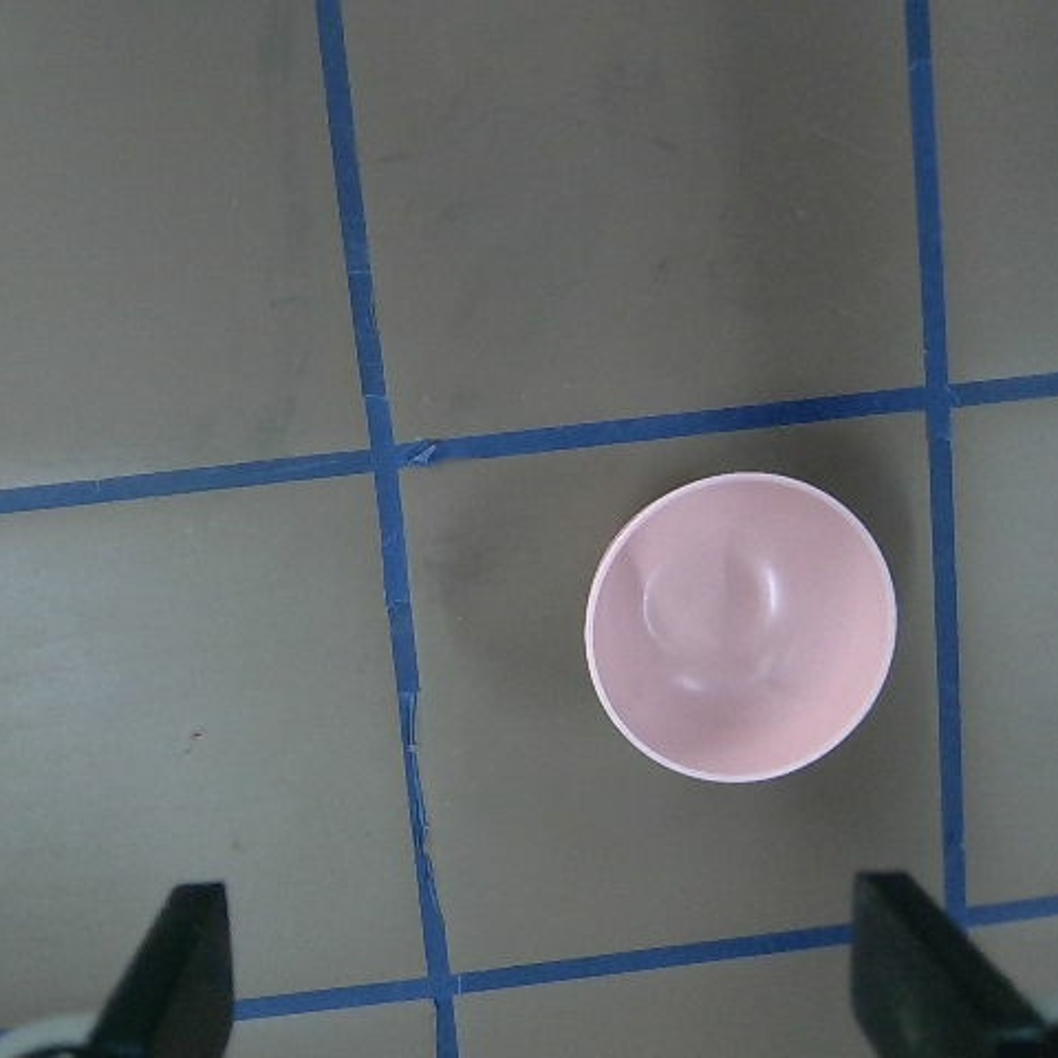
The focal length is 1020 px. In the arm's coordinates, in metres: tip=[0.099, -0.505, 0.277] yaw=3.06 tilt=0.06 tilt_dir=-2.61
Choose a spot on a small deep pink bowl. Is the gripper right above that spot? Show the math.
Small deep pink bowl: at (741, 611)
Spot straight below the gripper: (461, 624)
Error right in the picture ≈ 0.121 m
Error up in the picture ≈ 0.002 m
Picture right, in the arm's axes = (cos(yaw), sin(yaw)) = (cos(3.06), sin(3.06)) = (-0.997, 0.082)
Picture up, in the arm's axes = (-sin(yaw), cos(yaw)) = (-0.082, -0.997)
Move = error right × picture right + error up × picture up = 0.121 × (-0.997, 0.082) + 0.002 × (-0.082, -0.997) = (-0.121, 0.008) m
New position = tip + move = (0.099, -0.505) + (-0.121, 0.008) = (-0.022, -0.497) m
Length of the move = √((-0.121)² + 0.008²) = 0.121 m
Lined up (within 0.02 m)? 0.121 ≥ 0.02, so no
